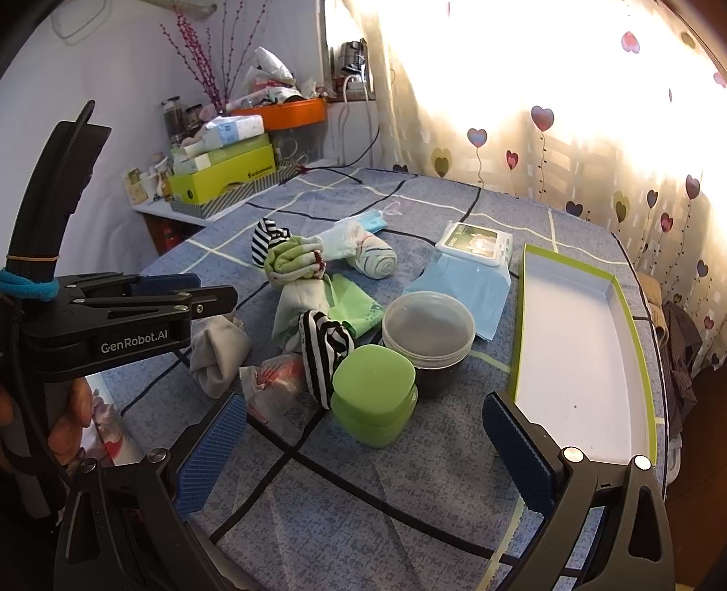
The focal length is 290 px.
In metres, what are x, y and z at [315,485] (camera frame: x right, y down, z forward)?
(-0.034, 0.132, 0.167)

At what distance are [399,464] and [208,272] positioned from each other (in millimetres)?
360

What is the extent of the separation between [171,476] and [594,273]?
18.17 inches

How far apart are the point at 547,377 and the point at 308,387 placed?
0.707 feet

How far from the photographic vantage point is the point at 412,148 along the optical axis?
2.153 feet

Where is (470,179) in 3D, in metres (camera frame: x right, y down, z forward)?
(0.252, -0.276, 0.608)

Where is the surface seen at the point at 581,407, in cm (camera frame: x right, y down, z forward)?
(20.0, 9.9, 19.0)

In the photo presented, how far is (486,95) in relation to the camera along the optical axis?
51.0 centimetres

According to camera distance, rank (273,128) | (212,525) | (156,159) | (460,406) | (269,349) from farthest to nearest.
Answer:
(156,159) → (273,128) → (269,349) → (460,406) → (212,525)

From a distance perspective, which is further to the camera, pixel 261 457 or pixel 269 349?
pixel 269 349

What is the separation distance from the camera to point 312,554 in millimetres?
126

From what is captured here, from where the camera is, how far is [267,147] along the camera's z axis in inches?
27.56

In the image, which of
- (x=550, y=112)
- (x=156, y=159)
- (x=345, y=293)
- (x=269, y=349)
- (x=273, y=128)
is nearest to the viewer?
(x=269, y=349)

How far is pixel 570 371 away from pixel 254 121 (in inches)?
32.15

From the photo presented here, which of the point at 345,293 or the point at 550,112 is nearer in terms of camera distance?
the point at 345,293

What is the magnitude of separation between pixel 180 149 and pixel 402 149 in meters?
0.574

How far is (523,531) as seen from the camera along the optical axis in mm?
123

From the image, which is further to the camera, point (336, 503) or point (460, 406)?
point (460, 406)

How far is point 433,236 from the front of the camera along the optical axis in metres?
0.405

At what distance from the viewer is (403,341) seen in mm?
196

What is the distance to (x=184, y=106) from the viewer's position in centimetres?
84.3

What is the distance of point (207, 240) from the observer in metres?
0.457

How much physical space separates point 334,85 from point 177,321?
90.2 centimetres
